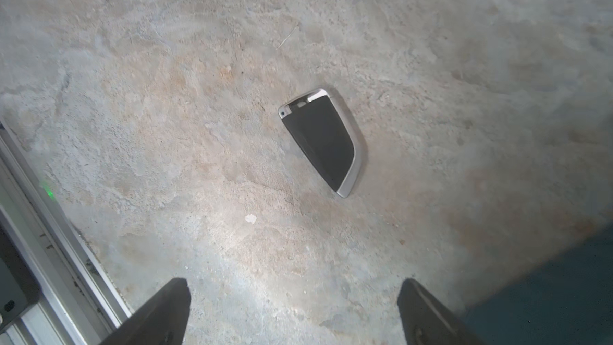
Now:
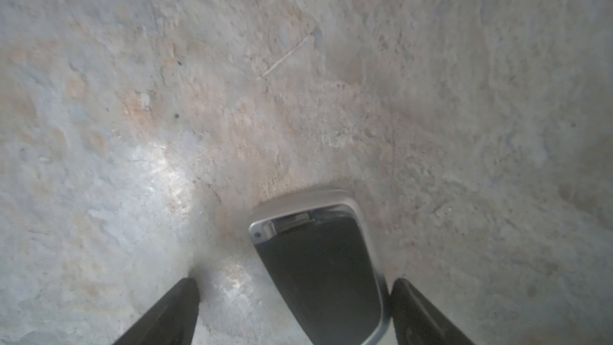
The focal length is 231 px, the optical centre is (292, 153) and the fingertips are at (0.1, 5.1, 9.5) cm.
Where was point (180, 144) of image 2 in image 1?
[244, 85]
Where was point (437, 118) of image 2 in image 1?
[366, 50]
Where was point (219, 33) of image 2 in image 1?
[258, 34]
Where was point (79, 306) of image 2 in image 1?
[199, 178]
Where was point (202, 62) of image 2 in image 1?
[252, 47]
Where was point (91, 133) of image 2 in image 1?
[207, 87]
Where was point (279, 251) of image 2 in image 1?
[294, 119]
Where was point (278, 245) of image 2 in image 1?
[293, 117]
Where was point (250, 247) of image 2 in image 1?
[281, 133]
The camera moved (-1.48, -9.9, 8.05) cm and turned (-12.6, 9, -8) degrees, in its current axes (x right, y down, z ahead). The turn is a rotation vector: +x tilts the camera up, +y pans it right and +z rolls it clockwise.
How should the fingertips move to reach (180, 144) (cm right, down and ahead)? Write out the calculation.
In image 1: (244, 85)
Lens distortion: small
Without the rotation = (244, 85) rotated by (12.6, -9, 8) degrees = (213, 10)
Disparity in y = 10 − 144 = -134 px
Pixels from centre = 10 − 153 = -143 px
Depth = (focal length × move down − pixels from centre × move ahead) / disparity = (231 × (-9.9) − (-143) × 8.05) / (-134) = (-2286.9 − (-1151.15)) / (-134) = -1135.75 / (-134) = 8.5 cm
Right of the camera = (x − centre x) × depth / focal length = (180 − 292) × 8.5 / 231 = -4.1 cm
Down from the camera = (y − centre y) × depth / focal length = (144 − 153) × 8.5 / 231 = -0.3 cm
Offset = (right, down, depth) − fingertips = (-4.1, -0.3, 8.5) − (0.1, 5.1, 9.5) = (-4.2, -5.4, -1.0) cm
Between the fingers? no
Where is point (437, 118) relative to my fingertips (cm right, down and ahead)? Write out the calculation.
In image 1: (366, 50)
Lens distortion: small, but non-square pixels can throw off triangulation
Depth by eye ≈ 9.7 cm
Right of the camera = (x − centre x) × depth / focal length = (437 − 292) × 9.7 / 231 = 6.1 cm
Down from the camera = (y − centre y) × depth / focal length = (118 − 153) × 9.7 / 231 = -1.5 cm
Offset = (right, down, depth) − fingertips = (6.1, -1.5, 9.7) − (0.1, 5.1, 9.5) = (6.0, -6.6, 0.2) cm
Between the fingers? no
